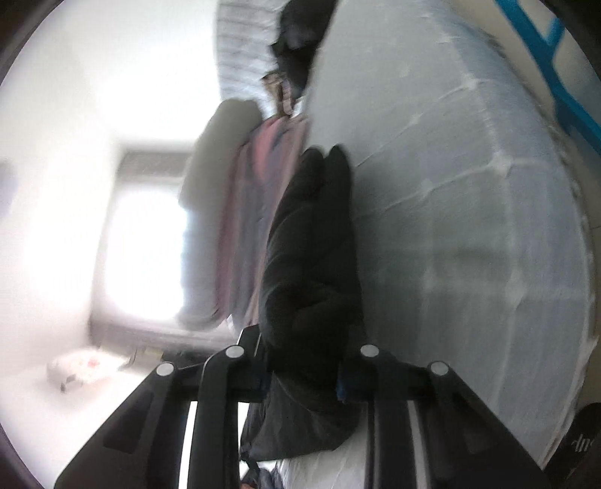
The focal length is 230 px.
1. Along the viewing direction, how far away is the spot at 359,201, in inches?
11.3 inches
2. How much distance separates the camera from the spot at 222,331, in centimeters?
236.7 centimeters
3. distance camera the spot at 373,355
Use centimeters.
7.7 centimeters
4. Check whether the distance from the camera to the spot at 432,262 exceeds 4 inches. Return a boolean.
True
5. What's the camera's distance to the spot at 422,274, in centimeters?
16.0 centimeters
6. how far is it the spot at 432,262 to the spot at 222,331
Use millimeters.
2569 millimeters
